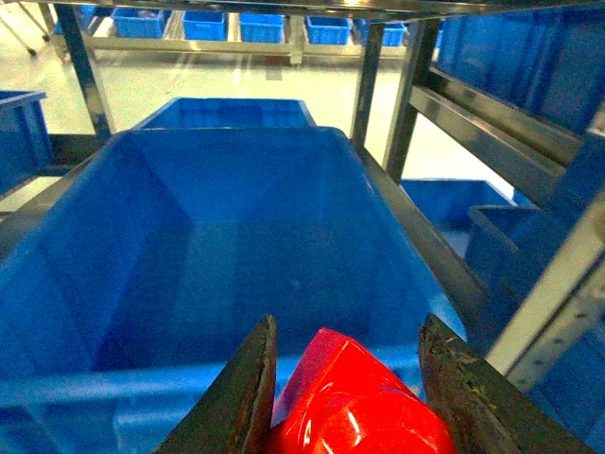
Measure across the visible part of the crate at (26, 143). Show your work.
Physical size ≈ 19.0 cm
Edges: (26, 92), (26, 178)
Apparent size = 178 - 92 = 86 px
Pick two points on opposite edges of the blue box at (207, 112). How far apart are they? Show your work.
Physical size ≈ 33.2 cm
Edges: (152, 113), (307, 111)
Apparent size = √((307 - 152)² + (113 - 111)²) = 155 px
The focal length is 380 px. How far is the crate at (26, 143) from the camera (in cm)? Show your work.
Depth = focal length × physical size / apparent size = 380 × 19.0 / 86 = 84.0 cm
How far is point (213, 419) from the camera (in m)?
0.065
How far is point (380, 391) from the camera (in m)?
0.072
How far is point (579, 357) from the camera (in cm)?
50.0
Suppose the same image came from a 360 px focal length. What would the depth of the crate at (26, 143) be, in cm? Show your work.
Depth = focal length × physical size / apparent size = 360 × 19.0 / 86 = 79.5 cm
